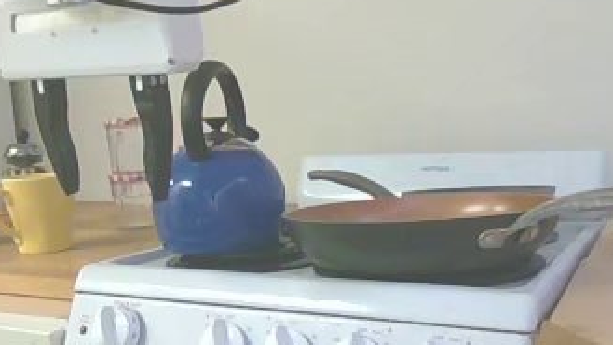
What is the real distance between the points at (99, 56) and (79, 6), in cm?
4.3
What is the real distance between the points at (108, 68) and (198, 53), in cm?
7.4
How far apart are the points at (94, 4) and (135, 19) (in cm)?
4.3
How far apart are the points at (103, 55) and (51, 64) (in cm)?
5.8
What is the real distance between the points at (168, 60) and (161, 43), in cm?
1.3
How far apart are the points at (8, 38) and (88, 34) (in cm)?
9.1
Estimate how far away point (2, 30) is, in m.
0.615
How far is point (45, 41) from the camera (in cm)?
59.5
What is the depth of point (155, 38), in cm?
54.0
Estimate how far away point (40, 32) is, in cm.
59.6
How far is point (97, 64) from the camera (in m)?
0.574
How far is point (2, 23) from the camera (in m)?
0.613
